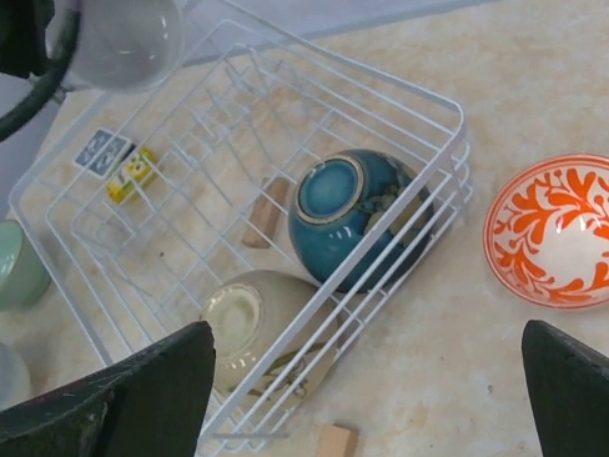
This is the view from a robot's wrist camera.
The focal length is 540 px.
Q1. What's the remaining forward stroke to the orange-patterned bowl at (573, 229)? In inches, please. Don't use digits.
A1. Eight inches.

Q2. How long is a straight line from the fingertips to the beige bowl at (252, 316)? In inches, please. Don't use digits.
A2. Ten inches.

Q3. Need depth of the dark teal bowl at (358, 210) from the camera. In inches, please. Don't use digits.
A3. Sixteen inches.

